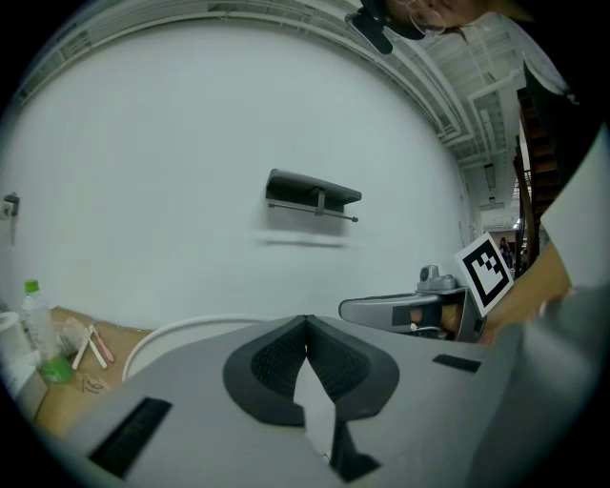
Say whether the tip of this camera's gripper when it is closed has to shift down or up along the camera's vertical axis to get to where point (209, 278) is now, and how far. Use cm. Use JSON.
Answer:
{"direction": "down", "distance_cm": 3.9}

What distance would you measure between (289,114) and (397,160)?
645mm

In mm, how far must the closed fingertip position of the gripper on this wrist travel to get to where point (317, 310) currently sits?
386

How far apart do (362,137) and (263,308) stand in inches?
32.25

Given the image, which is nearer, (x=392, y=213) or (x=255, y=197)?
(x=255, y=197)

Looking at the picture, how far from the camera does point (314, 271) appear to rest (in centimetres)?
45.3

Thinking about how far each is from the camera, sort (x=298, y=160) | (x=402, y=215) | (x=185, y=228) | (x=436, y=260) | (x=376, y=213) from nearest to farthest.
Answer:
(x=185, y=228) → (x=298, y=160) → (x=376, y=213) → (x=402, y=215) → (x=436, y=260)

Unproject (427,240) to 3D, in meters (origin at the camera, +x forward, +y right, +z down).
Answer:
(0.771, 0.821, -0.020)

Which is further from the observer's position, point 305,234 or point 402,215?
point 402,215

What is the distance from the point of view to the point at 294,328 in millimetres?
89

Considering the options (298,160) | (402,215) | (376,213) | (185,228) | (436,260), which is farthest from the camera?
(436,260)

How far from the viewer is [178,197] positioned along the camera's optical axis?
0.31 m

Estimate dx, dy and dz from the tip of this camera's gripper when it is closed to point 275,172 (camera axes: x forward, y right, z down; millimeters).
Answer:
(209, -70, -224)

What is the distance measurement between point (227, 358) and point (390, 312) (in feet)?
0.46

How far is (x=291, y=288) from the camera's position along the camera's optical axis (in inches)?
16.64

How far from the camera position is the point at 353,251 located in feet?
1.69

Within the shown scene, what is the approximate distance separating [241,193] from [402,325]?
0.43m

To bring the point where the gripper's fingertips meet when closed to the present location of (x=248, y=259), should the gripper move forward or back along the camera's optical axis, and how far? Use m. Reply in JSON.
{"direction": "forward", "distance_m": 0.269}

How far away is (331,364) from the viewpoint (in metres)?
0.07

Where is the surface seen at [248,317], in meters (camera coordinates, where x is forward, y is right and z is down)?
(0.371, -0.153, 0.212)

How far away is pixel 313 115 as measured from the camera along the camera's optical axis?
18.44 inches

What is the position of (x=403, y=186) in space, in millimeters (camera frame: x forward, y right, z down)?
(674, 564, -320)

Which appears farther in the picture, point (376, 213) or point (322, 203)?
point (376, 213)

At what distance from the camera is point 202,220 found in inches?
13.15

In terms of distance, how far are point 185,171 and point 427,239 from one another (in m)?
1.25

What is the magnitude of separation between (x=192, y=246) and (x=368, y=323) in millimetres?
411

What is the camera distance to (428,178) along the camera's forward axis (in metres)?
0.84
